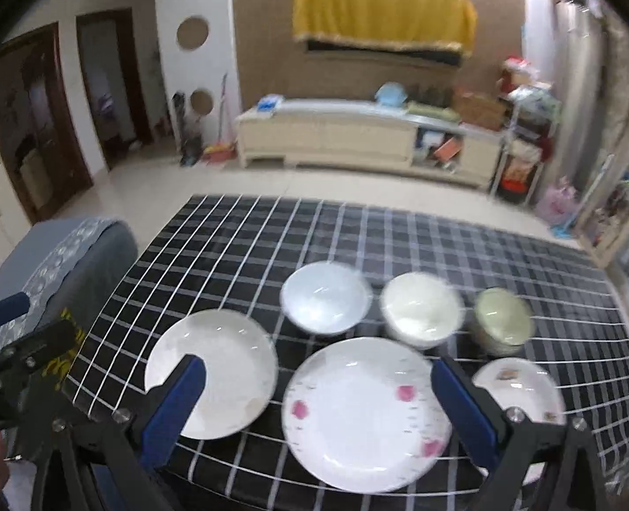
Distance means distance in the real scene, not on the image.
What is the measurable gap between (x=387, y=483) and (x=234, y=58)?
2.363 m

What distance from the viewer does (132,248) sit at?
72.7 cm

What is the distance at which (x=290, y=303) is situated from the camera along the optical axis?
1.174 feet

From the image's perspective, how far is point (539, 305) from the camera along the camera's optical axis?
378mm

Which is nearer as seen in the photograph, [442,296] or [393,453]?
[393,453]

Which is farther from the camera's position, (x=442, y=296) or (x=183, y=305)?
(x=183, y=305)

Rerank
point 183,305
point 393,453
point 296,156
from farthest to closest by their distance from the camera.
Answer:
point 296,156
point 183,305
point 393,453

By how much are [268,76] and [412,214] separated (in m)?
1.799

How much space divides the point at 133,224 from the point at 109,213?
48.4 centimetres

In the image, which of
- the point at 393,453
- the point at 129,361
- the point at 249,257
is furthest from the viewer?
the point at 249,257

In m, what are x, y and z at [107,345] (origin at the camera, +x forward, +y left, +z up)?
(0.342, 0.360, -0.145)

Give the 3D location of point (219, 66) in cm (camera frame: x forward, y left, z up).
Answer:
(164.7, 73.9, 151.6)

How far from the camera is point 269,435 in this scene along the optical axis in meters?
0.262

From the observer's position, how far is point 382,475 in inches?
8.14

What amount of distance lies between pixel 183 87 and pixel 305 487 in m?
2.563

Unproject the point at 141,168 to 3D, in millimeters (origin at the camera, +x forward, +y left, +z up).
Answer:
(2260, 1777, 941)

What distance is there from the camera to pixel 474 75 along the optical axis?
1353 mm

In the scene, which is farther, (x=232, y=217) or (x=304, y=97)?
(x=304, y=97)

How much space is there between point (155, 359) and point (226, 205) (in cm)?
42.2

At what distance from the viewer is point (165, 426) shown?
0.221ft

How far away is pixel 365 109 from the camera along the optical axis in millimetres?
1539

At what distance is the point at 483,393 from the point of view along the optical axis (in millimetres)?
74

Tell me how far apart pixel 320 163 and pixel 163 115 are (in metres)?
2.752
